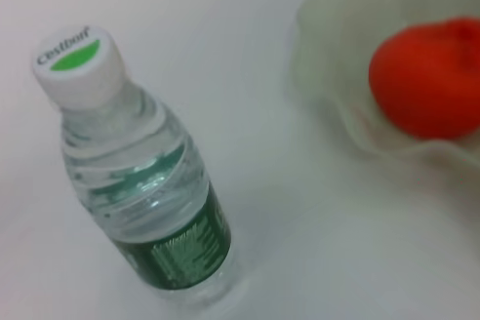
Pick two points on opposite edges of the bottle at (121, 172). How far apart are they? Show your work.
Real size ≈ 5.6 cm
Edges: (77, 195), (190, 138)
Size in pixels = √((190 - 77)² + (195 - 138)²) = 127 px
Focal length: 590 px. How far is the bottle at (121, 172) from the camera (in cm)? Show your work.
Distance = focal length · real size / size in pixels = 590 · 5.6 / 127 = 26.0 cm
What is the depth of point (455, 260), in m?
0.340
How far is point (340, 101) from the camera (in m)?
0.363
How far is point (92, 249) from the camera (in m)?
0.378
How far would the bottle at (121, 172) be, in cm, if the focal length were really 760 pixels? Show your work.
Distance = focal length · real size / size in pixels = 760 · 5.6 / 127 = 33.5 cm
